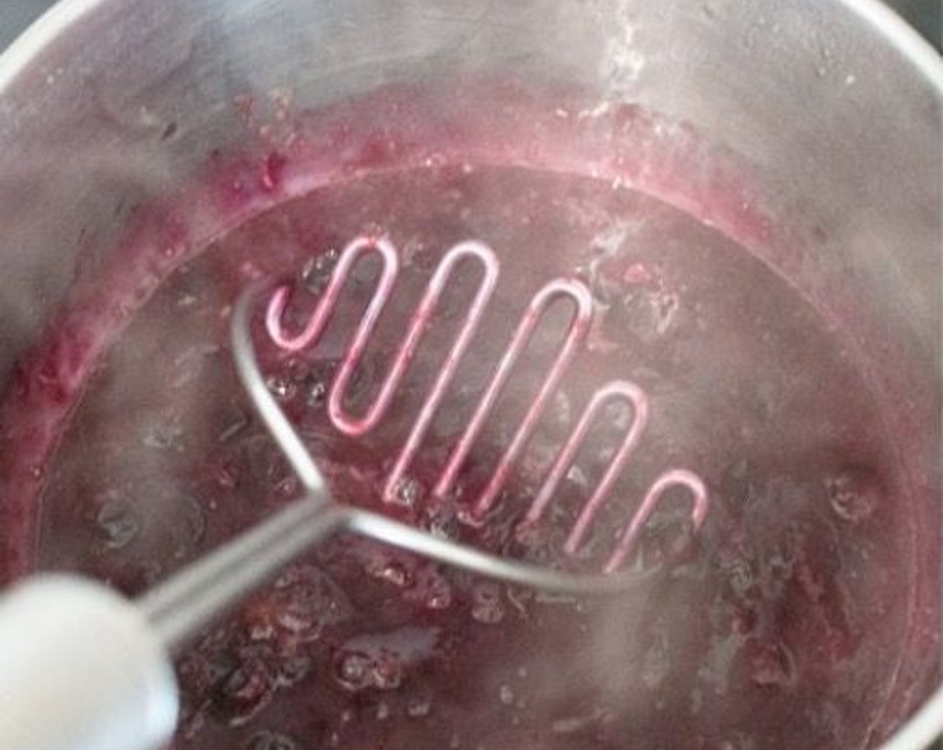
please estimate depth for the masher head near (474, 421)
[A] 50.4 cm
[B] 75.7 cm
A
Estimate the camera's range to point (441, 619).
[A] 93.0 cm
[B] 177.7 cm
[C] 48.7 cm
C
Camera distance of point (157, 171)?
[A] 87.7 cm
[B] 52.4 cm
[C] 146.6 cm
B
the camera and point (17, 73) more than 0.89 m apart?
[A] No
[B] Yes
A
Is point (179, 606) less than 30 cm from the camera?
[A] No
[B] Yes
A
